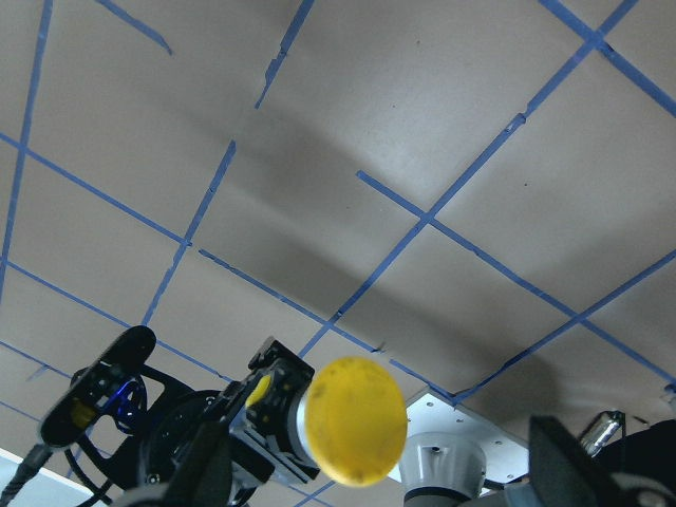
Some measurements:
From this photo, how wide is the yellow cap near (355,407), in metres? No need to be exact. Number only.
0.04
Where along the depth axis is the yellow cap near (355,407), counting from the camera, in metres? No need to be exact. Number only.
0.18
